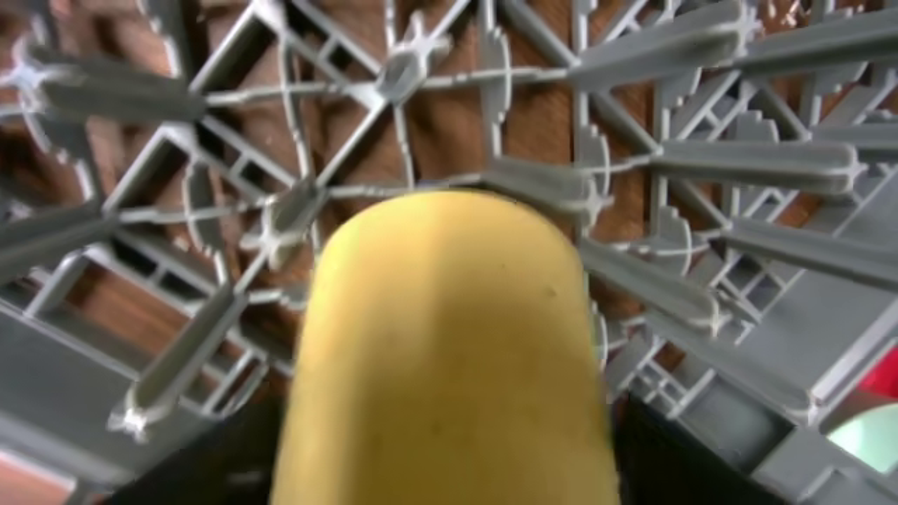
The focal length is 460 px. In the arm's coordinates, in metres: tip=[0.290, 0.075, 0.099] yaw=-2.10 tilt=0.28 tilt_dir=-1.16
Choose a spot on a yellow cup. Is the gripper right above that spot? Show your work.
Yellow cup: pixel (442, 351)
Where the gripper would land: (407, 278)
Offset right in the picture ≈ -0.003 m
Offset up in the picture ≈ 0.020 m, after correcting for the viewing angle (in raw pixels, the point is below the landing spot)
Picture right, in the arm's axes = (cos(yaw), sin(yaw)) = (cos(-2.10), sin(-2.10)) = (-0.505, -0.863)
Picture up, in the arm's axes = (-sin(yaw), cos(yaw)) = (0.863, -0.505)
Move = offset right × picture right + offset up × picture up = -0.003 × (-0.505, -0.863) + 0.020 × (0.863, -0.505) = (0.019, -0.008) m
New position = tip + move = (0.290, 0.075) + (0.019, -0.008) = (0.309, 0.067) m
Distance to move = √(0.019² + (-0.008)²) = 0.021 m
Lined up (within 0.02 m)? 0.021 ≥ 0.02, so no
